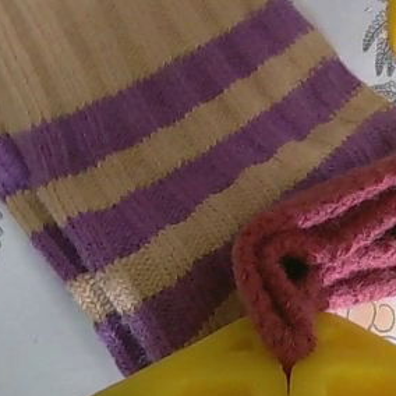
(1) How far is the tan sock at 65,6 from me, looking through this camera, in millimetres? Digits only.
Solution: 124
(2) How far is point 295,219 from me, looking through this camera, in millimetres? Digits only.
Solution: 84
(3) How far is point 277,268 from me, looking through this camera, in millimetres? Digits only.
Solution: 80
(4) How far is point 113,326 from me, looking through this camera, in millimetres? Digits only.
Solution: 109
(5) How far is point 162,41 from me, looking through this camera, in millimetres? Digits only.
Solution: 128
(6) How far is point 213,158 from me, looking through this camera, in millimetres? Digits only.
Solution: 121
(7) Would point 215,175 be farther from the viewpoint than point 339,185?
Solution: yep
